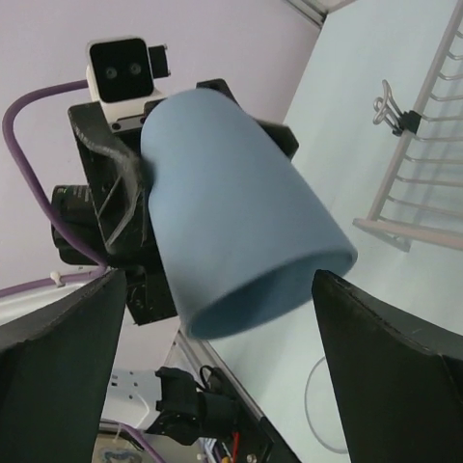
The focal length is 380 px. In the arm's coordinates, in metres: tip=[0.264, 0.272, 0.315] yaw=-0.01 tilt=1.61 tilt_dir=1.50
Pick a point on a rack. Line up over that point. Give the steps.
Rack: pixel (452, 193)
Where the gripper would land: (219, 276)
Gap right in the image ≈ 0.012 m
Gap up in the image ≈ 0.215 m
Image right, in the arm's axes = (cos(yaw), sin(yaw)) = (cos(-0.01), sin(-0.01)) = (1.000, -0.010)
Image up, in the arm's axes = (-sin(yaw), cos(yaw)) = (0.010, 1.000)
Move = gap right × image right + gap up × image up = 0.012 × (1.000, -0.010) + 0.215 × (0.010, 1.000) = (0.014, 0.215) m
Target = tip + move = (0.264, 0.272) + (0.014, 0.215) = (0.278, 0.487) m
Distance to move = √(0.014² + 0.215²) = 0.215 m
Lined up before the move (within 0.02 m)? 0.215 ≥ 0.02, so no
